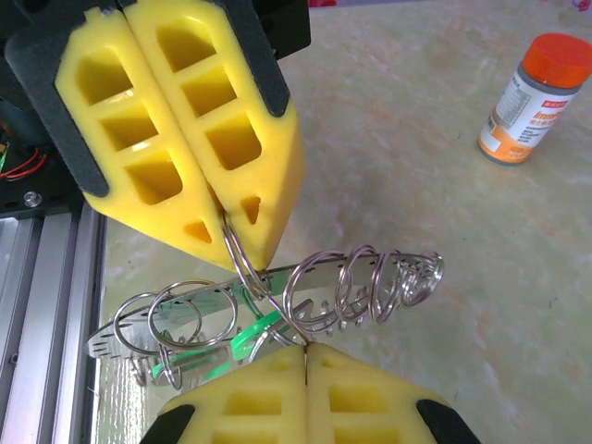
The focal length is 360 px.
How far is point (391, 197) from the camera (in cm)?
33.2
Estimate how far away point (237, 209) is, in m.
0.082
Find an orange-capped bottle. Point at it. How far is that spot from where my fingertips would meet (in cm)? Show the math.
Where the fingertips would meet: at (305, 363), depth ≈ 9.3 cm
Orange-capped bottle: at (553, 69), depth ≈ 28.2 cm
Ahead = object depth - fingertip depth = 28.2 - 9.3 = 18.9 cm
Right of the fingertips ≈ 20.0 cm
Down from the fingertips ≈ -15.7 cm
Total distance = √(ahead² + right² + down²) = √(18.9² + 20.0² + (-15.7)²) = 31.7 cm
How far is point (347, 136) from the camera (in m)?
0.378
